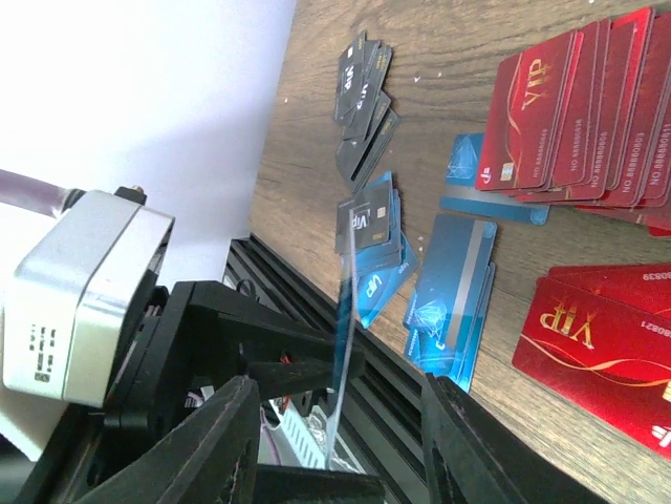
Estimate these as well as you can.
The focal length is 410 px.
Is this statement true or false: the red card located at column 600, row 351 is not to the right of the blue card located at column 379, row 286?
false
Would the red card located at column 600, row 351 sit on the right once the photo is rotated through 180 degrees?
no
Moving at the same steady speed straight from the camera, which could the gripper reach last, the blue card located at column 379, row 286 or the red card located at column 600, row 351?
the blue card
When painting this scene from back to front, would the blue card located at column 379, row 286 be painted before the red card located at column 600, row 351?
yes
